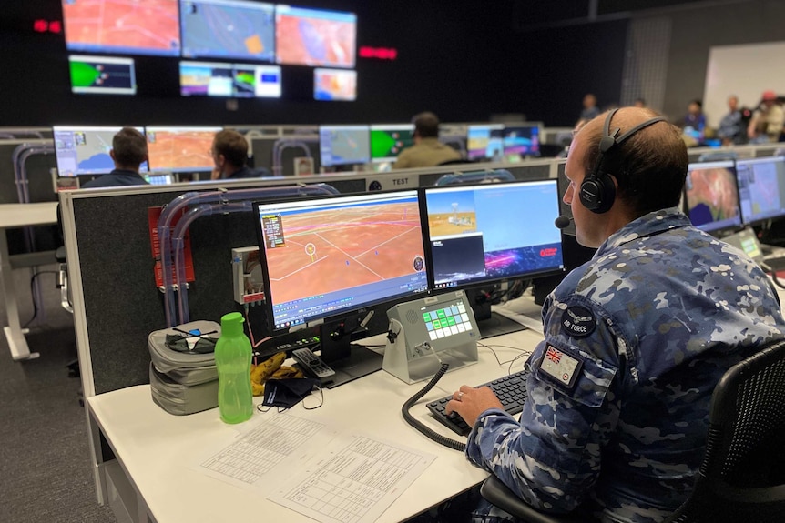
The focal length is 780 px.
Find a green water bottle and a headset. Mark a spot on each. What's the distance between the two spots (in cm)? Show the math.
Green water bottle: at (233, 370), depth ≈ 182.7 cm
Headset: at (600, 178), depth ≈ 151.9 cm
Offset in the image plane ≈ 88.4 cm
Depth offset = 182.7 - 151.9 = 30.8 cm
Distance = sqrt(offset in the image plane^2 + depth offset^2) = sqrt(88.4^2 + 30.8^2) = 93.6 cm
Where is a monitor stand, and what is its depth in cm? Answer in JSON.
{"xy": [345, 356], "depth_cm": 219.8}
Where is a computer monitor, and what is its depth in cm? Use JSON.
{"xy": [340, 265], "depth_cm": 205.5}
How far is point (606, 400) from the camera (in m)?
1.42
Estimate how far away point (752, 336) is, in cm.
142.1
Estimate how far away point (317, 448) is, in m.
1.74
